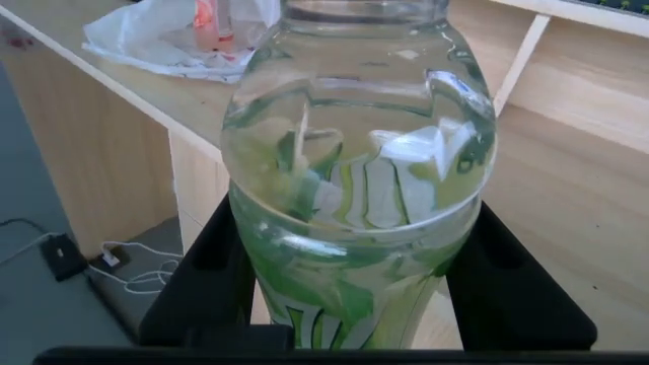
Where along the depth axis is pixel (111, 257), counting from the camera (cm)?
It's about 131.0 cm away.
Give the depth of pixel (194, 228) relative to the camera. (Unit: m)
0.513 m or so.
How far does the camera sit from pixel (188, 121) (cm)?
Close to 39.0 cm.
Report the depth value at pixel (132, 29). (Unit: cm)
About 50.0 cm from the camera.
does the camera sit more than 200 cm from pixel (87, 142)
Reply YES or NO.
NO
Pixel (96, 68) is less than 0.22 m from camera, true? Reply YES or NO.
NO
